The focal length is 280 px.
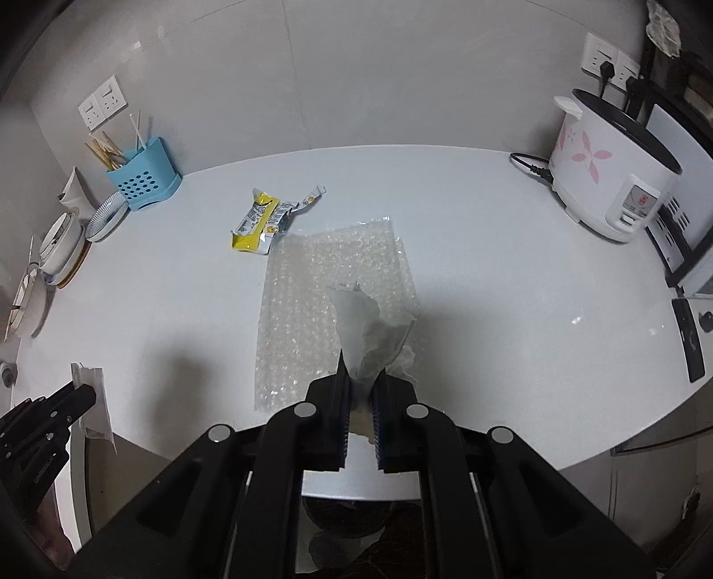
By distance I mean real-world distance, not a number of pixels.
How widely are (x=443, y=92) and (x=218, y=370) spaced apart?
1.773ft

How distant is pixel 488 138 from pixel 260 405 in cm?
58.1

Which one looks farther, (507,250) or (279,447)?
(507,250)

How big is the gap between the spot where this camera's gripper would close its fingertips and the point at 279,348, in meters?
0.184

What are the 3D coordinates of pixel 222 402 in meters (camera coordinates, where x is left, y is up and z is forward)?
(0.155, -0.122, 0.256)

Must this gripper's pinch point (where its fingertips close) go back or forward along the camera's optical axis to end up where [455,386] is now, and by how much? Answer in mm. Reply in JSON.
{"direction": "forward", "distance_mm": 123}

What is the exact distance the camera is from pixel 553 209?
376 mm

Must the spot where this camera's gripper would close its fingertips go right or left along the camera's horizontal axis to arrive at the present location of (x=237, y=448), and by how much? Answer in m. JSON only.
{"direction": "left", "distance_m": 0.036}

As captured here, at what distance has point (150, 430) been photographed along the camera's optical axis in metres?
0.234

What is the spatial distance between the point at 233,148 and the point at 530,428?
0.671m

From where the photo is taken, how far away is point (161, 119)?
1.217ft

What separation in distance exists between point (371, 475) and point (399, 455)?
0.199 m

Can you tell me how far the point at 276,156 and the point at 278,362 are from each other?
41.9cm

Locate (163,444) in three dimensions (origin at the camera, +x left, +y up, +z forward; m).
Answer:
(0.240, -0.185, 0.227)

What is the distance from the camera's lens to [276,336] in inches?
11.54

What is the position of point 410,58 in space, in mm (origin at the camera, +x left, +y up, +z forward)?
(-77, 376, 321)

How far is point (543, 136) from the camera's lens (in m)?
0.407

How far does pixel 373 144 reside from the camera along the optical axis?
47.9cm

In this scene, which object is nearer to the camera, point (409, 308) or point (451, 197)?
point (409, 308)

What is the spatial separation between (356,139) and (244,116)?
0.736 ft

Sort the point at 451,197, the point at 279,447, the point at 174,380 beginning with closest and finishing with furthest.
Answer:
1. the point at 279,447
2. the point at 174,380
3. the point at 451,197

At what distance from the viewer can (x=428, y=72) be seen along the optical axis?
342 mm

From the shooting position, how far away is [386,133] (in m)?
0.457

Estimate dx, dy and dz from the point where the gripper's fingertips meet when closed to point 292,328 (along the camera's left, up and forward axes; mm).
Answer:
(80, -5, 168)

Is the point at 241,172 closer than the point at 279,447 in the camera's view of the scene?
No

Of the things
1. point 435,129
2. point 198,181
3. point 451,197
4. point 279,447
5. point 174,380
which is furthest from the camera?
point 198,181

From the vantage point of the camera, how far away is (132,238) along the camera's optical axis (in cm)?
42.3
